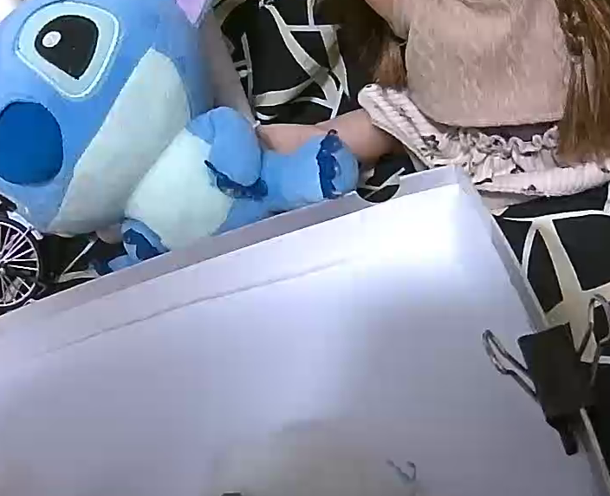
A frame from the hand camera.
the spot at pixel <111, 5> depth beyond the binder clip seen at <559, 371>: 4.3 inches
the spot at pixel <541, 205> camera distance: 11.4 inches
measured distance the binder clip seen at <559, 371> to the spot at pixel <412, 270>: 4.2 inches
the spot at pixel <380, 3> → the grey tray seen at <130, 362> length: 8.1 inches
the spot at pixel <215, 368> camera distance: 10.4 inches
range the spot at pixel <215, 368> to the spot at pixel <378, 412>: 3.1 inches
